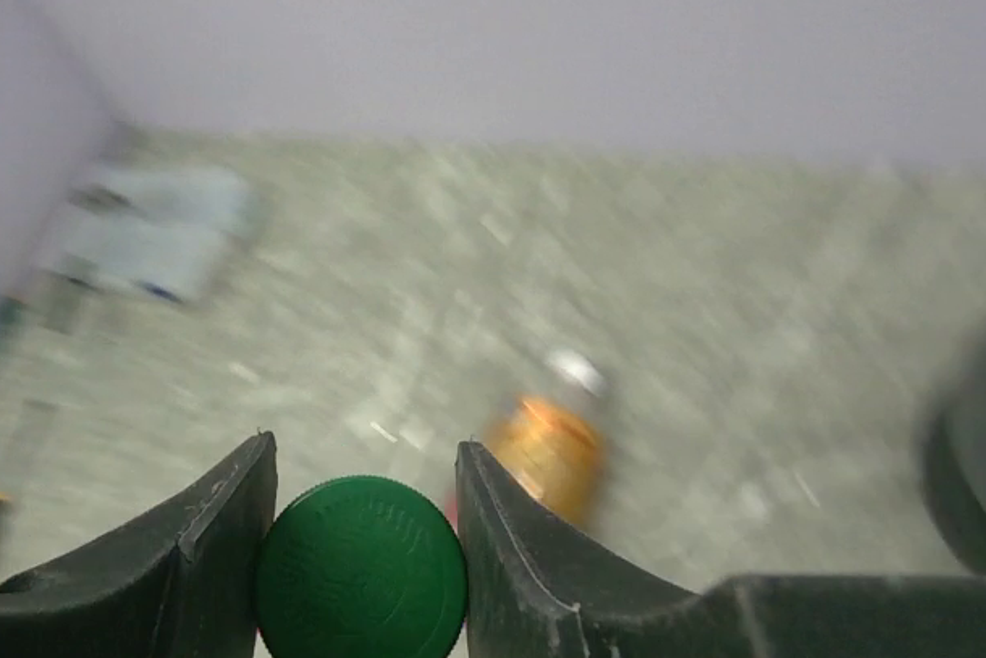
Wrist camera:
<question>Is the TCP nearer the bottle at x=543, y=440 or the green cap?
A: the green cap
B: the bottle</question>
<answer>A</answer>
